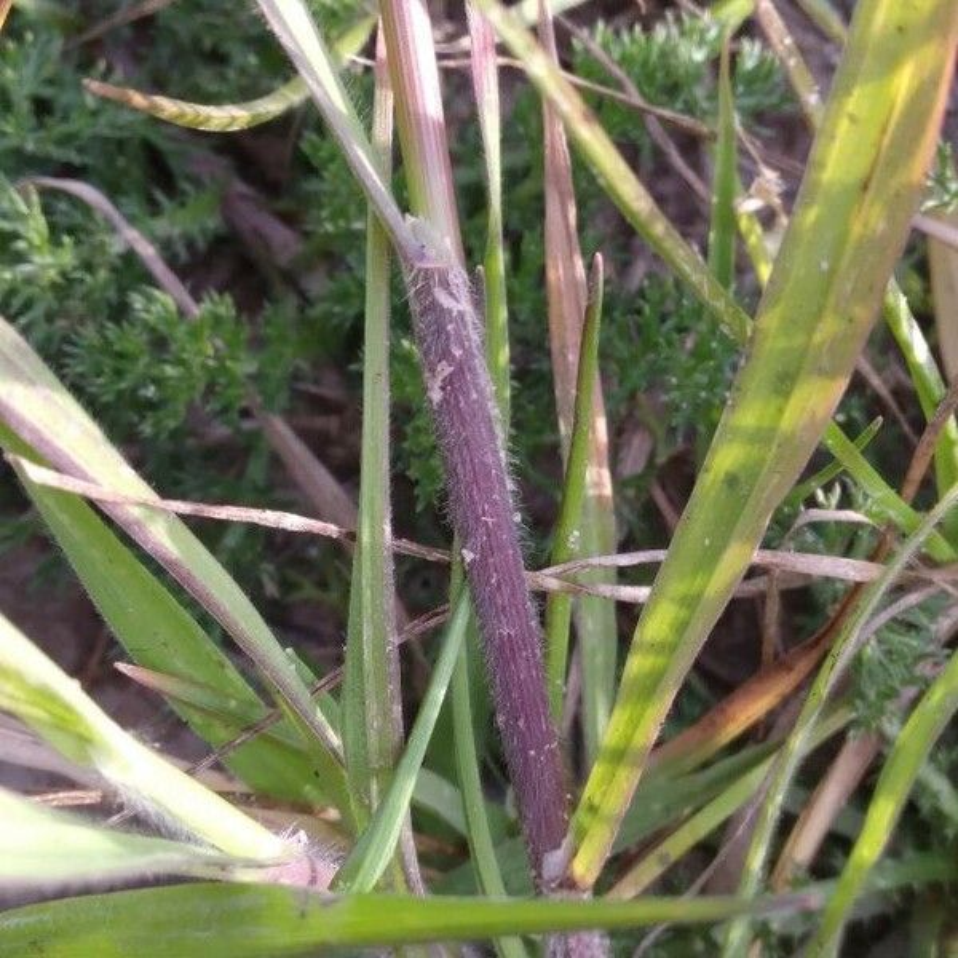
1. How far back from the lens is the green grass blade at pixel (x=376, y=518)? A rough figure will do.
15 centimeters.
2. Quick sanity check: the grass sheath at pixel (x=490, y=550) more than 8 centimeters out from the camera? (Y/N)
Y.
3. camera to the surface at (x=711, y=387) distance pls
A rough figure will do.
18 centimeters.
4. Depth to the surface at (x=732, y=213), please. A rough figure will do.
18 centimeters.
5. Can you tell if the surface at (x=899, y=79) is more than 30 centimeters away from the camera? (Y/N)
N.
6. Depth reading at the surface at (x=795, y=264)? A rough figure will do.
13 centimeters.
